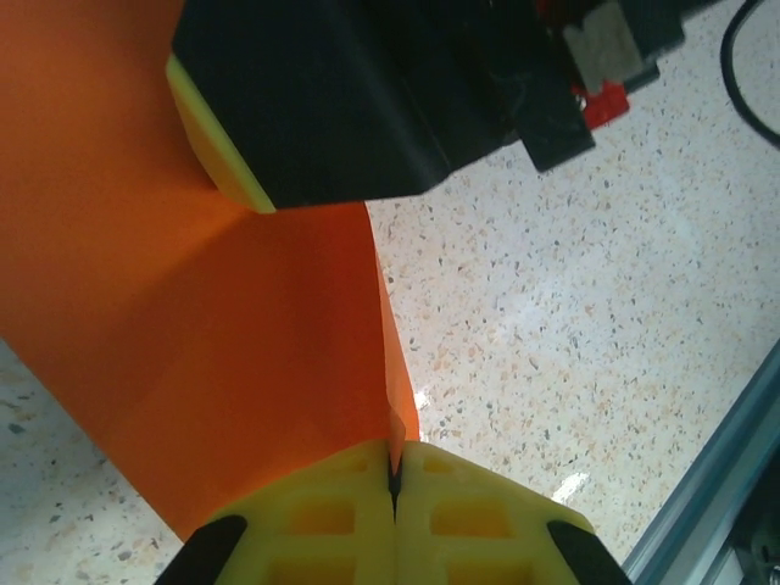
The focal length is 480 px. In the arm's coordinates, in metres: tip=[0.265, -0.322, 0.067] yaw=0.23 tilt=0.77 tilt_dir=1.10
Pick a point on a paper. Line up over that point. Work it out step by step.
Paper: at (184, 305)
Spot straight below the gripper: (298, 421)
Offset right in the picture ~ -0.032 m
Offset up in the picture ~ 0.034 m
Picture right, in the arm's axes = (cos(yaw), sin(yaw)) = (cos(0.23), sin(0.23)) = (0.974, 0.228)
Picture up, in the arm's axes = (-sin(yaw), cos(yaw)) = (-0.228, 0.974)
Move = offset right * picture right + offset up * picture up = -0.032 * (0.974, 0.228) + 0.034 * (-0.228, 0.974) = (-0.039, 0.026) m
Target = tip + move = (0.265, -0.322) + (-0.039, 0.026) = (0.226, -0.296) m
Distance to move = sqrt((-0.039)**2 + 0.026**2) = 0.047 m
Already lined up (within 0.02 m)? 0.047 >= 0.02, so no
